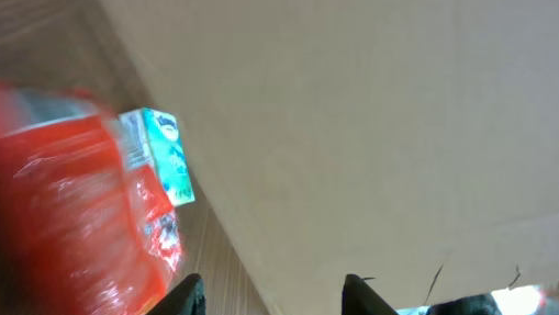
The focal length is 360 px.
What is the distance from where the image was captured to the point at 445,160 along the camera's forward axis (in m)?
0.367

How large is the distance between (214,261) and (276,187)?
0.103 m

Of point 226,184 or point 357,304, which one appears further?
point 226,184

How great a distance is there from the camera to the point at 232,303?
0.396 m

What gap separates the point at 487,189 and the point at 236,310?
30.8 centimetres

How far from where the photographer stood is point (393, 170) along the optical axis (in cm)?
37.4

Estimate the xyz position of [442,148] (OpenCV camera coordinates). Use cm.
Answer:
(16.3, -0.9, 35.8)

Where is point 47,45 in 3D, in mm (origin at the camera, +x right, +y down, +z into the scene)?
(-141, -68, 213)

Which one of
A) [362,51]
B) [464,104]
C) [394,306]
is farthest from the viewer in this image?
[394,306]

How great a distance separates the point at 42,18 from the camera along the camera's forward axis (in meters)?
0.214

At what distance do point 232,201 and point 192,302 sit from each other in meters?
0.317

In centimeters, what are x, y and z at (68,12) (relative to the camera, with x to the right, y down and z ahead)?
(-14.5, -10.0, 24.1)

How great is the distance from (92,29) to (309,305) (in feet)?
1.355

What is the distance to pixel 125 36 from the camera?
0.296m

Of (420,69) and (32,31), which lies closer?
(32,31)

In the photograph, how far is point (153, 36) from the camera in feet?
0.978

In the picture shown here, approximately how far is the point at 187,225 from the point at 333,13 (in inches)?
8.96

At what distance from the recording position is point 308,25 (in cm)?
29.5

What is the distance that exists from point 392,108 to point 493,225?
0.208 m

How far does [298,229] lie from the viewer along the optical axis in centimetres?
41.6

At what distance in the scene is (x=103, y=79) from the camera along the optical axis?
0.262 metres

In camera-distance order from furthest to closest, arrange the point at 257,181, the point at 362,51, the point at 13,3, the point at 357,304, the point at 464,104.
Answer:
the point at 257,181, the point at 464,104, the point at 362,51, the point at 13,3, the point at 357,304

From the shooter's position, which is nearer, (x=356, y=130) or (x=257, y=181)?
(x=356, y=130)
